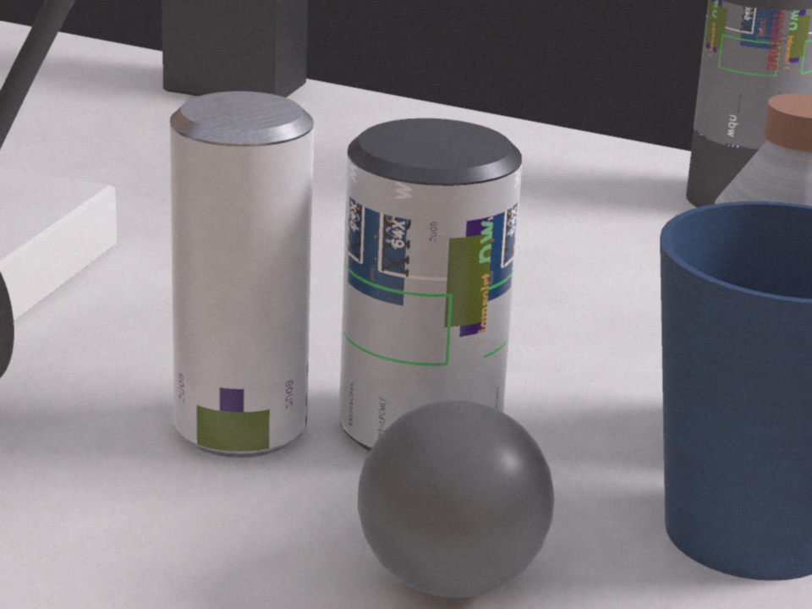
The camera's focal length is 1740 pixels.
Depth to the can located at (x=425, y=269), please. (in meters) Return JSON.
=> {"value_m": 0.640}
Does the ball located at (x=455, y=498) or the spot at (x=654, y=308) sit farther from the camera? Return JSON.
=> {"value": "spot at (x=654, y=308)"}
What depth does the camera see the spot at (x=45, y=83) at, in meters? Return JSON.
=> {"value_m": 1.099}
How far away from the viewer does the spot at (x=266, y=453) sit, in meters? Return JSON.
=> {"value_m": 0.679}
The spot at (x=566, y=102) — depth, in meters? Return JSON.
=> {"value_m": 1.415}
How far into the scene is the spot at (x=168, y=328), counting from the camera, in meters? Return JSON.
=> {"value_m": 0.780}
Estimate the camera's range to the spot at (x=295, y=71). (in meters) Return JSON.
=> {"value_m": 1.095}
Need depth of the spot at (x=354, y=295) from the camera. (in meters) Return JSON.
=> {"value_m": 0.662}
